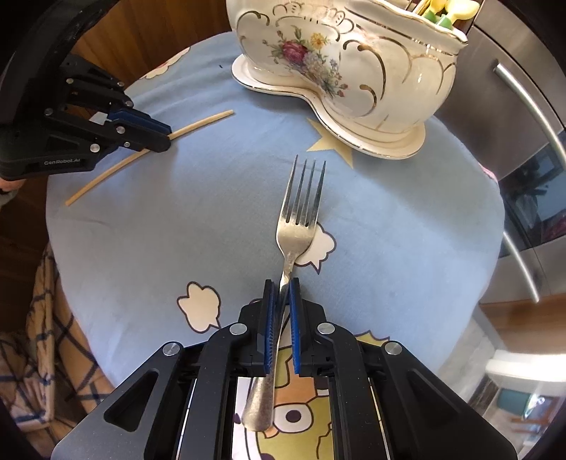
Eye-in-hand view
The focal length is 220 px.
depth at pixel (130, 295) ... 12 centimetres
depth reading for pixel (132, 255) ... 13 centimetres
distance from camera to pixel (319, 299) ... 13 centimetres
lens-to-pixel (444, 312) distance ... 12 centimetres
